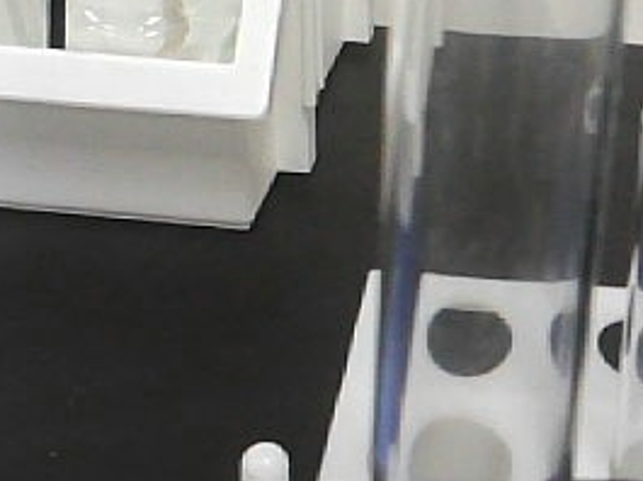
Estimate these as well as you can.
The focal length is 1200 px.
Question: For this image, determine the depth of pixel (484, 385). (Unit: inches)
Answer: Approximately 4 in.

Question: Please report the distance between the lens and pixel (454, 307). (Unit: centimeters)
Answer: Somewhere near 10 cm.

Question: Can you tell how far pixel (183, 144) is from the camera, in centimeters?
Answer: 40 cm or so.

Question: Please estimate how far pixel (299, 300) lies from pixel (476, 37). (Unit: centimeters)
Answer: Roughly 30 cm.

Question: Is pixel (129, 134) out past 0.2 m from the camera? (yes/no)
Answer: Yes.

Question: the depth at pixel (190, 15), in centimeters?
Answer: The camera is 47 cm from pixel (190, 15).

